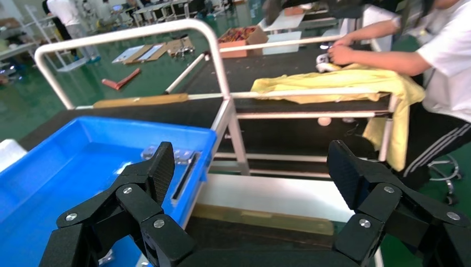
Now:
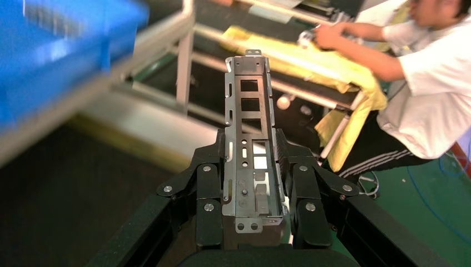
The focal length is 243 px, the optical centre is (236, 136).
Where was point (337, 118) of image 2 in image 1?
[381, 122]
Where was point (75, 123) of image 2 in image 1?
hidden
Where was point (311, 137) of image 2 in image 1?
[364, 143]
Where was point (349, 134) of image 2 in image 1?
[398, 134]
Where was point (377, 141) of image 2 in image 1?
[432, 124]
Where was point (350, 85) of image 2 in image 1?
[380, 93]
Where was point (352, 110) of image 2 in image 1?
[392, 113]
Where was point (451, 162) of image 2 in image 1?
out of view
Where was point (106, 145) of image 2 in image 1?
[207, 219]
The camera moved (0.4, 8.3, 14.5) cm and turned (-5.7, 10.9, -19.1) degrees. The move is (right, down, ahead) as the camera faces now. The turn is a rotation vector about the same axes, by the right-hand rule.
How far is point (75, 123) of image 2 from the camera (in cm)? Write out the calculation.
Same point in image 1: hidden, so can't triangulate
Depth by eye ≈ 50.5 cm
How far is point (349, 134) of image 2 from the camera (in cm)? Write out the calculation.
Same point in image 1: (398, 134)
Lens distortion: small
Without the rotation = (398, 134) rotated by (5.7, -10.9, 19.1) degrees = (335, 152)
Parallax in y = 152 - 134 = 18 px
Pixels from centre = 152 - 136 = 16 px
Depth = (focal length * move down - pixels from centre * move ahead) / parallax = (243 * 8.3 - 16 * 14.5) / 18 = (2016.9 - 232) / 18 = 1784.9 / 18 = 99.2 cm
